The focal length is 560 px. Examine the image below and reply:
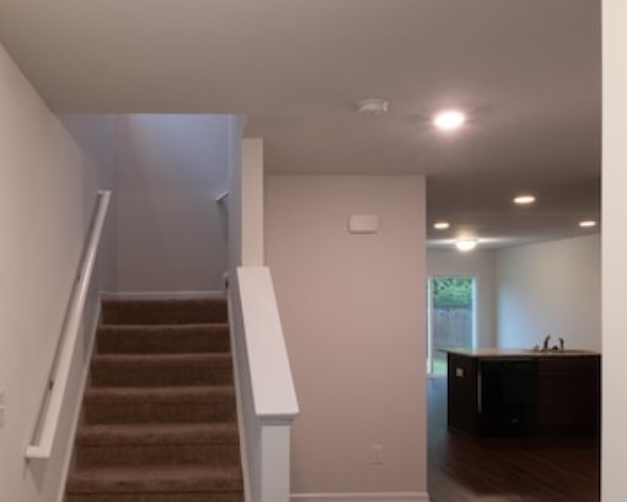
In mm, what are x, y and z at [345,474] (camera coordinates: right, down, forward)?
(237, 1726, 4228)

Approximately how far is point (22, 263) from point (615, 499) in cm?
197

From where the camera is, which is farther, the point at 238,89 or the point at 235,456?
the point at 235,456

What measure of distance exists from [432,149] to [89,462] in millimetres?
2791

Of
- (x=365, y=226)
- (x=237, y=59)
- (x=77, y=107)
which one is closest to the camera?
(x=237, y=59)

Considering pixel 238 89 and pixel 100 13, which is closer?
pixel 100 13

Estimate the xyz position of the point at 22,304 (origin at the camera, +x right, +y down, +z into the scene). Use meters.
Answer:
(-1.12, 0.20, 2.01)

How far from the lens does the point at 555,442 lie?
6.57 m

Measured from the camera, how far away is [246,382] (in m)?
3.04

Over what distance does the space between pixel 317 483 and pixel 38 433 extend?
2.56 meters

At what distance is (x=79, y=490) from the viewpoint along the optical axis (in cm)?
259

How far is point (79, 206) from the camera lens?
3110mm

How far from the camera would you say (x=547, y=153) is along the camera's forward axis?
4003 mm

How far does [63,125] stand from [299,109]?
1206 millimetres

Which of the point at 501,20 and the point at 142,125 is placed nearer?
the point at 501,20

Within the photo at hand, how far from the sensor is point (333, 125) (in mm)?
3084

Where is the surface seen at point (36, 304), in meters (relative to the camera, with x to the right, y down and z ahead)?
(-1.17, 0.22, 2.20)

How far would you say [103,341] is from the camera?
146 inches

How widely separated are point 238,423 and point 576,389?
5.17 metres

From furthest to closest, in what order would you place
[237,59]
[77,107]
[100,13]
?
[77,107] → [237,59] → [100,13]

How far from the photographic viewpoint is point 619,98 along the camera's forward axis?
1173 mm

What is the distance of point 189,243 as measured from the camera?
516 cm

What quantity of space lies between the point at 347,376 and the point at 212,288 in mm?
1654
